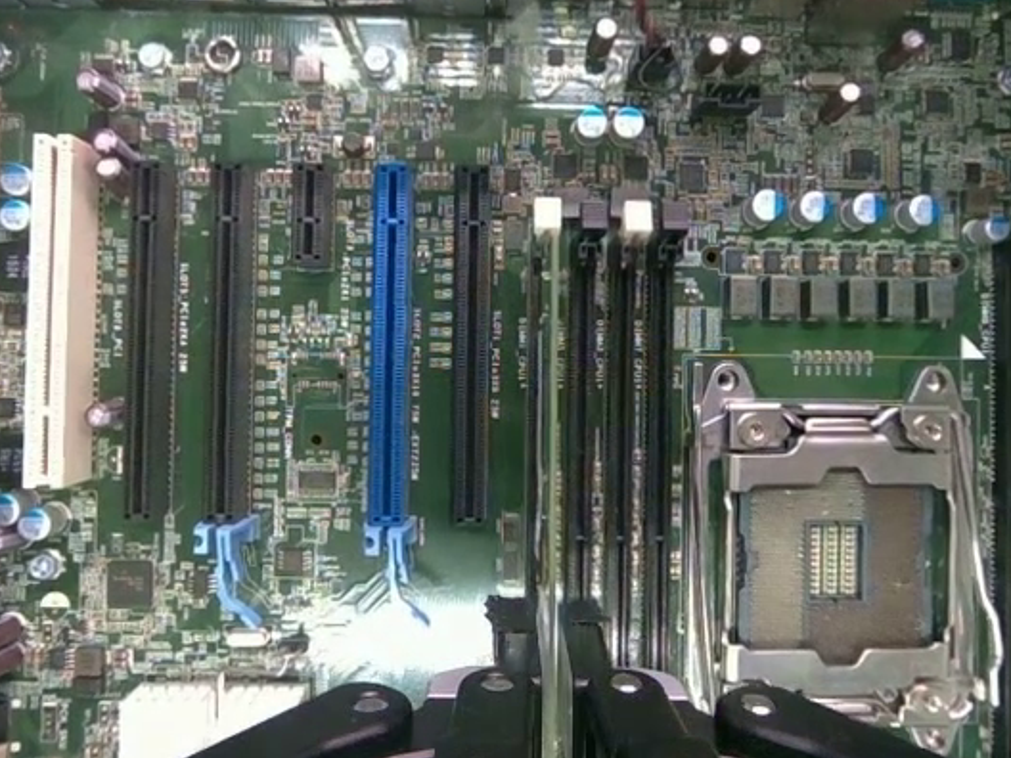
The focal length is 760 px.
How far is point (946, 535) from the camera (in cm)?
19.8
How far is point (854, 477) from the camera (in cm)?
19.7
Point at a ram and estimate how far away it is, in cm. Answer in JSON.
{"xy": [556, 433], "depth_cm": 19.6}
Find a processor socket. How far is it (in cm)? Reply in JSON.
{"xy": [837, 546], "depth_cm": 19.7}
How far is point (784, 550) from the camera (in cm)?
19.6
